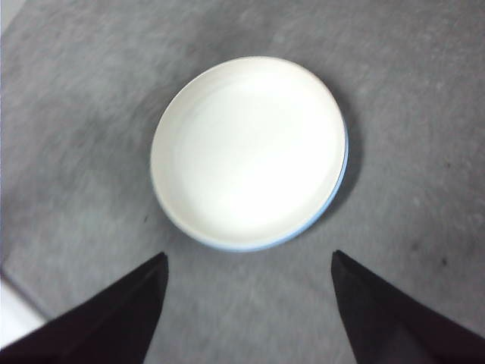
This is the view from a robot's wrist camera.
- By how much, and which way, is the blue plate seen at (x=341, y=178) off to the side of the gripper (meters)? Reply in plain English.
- 0.082 meters to the right, roughly.
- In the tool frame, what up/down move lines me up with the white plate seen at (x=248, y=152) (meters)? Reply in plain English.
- Go 0.031 meters down.
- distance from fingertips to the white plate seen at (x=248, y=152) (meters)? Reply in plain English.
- About 0.251 meters.
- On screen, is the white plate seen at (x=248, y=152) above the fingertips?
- Yes.
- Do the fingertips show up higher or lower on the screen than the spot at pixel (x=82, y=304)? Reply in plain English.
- In the photo, the fingertips appear higher than the spot at pixel (x=82, y=304).
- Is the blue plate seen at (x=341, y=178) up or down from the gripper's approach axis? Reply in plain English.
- Move the gripper down.
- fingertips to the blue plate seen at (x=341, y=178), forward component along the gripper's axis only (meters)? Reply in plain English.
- Estimated 0.180 meters.
